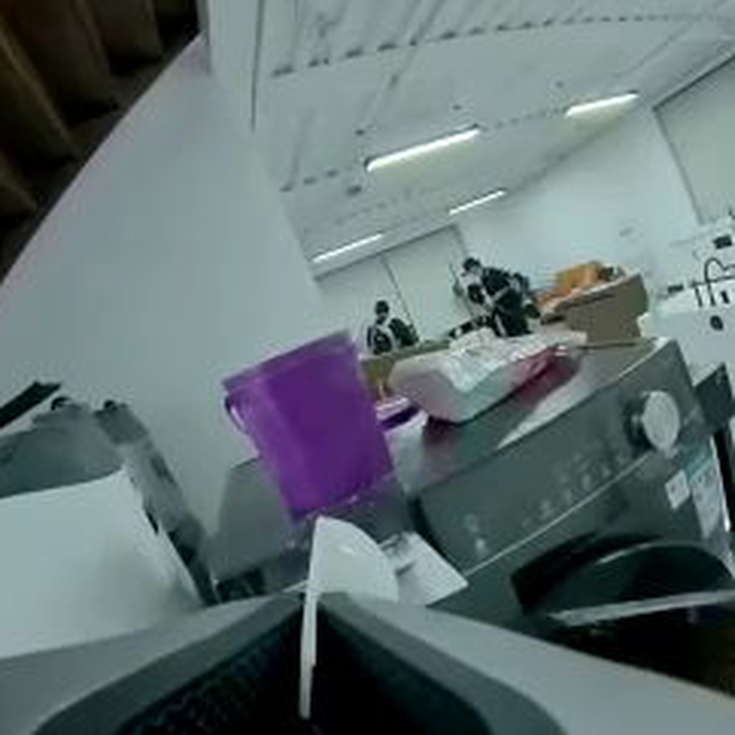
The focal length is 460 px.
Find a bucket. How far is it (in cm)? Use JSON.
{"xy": [305, 405], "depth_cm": 46.6}
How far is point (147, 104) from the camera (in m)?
1.73
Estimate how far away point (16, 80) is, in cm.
108.0
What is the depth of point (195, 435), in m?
1.79
